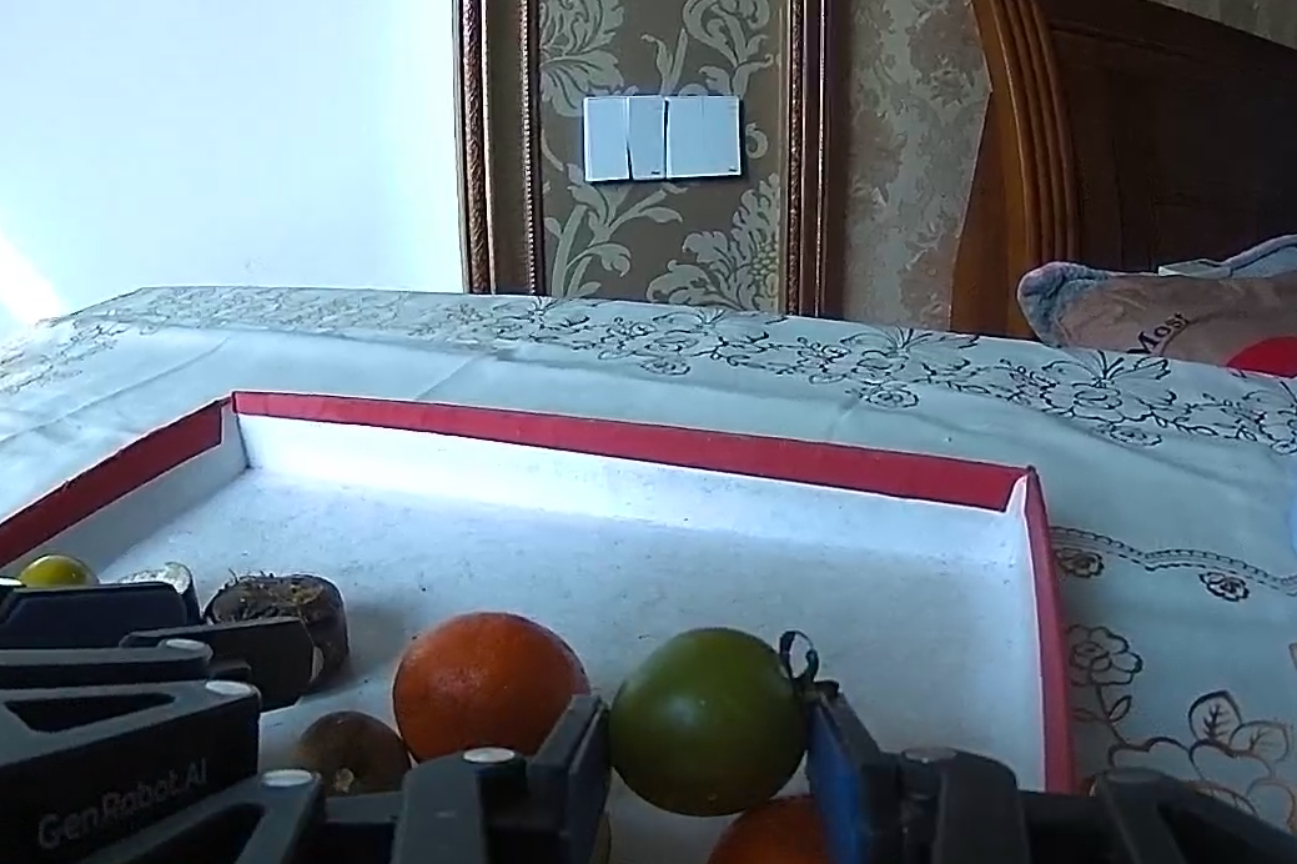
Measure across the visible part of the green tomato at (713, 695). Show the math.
Physical span: about 2.9 cm
Endpoints: (708, 816), (716, 627)
Span in the image = sqrt((716 - 708)^2 + (816 - 627)^2) = 189 px
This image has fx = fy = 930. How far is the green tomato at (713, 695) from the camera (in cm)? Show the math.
Depth = focal length * physical span / span in the image = 930 * 2.9 / 189 = 14.3 cm
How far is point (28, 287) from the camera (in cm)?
78.0
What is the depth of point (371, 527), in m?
0.318
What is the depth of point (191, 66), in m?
0.769
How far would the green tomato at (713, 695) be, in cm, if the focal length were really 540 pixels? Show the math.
Depth = focal length * physical span / span in the image = 540 * 2.9 / 189 = 8.3 cm
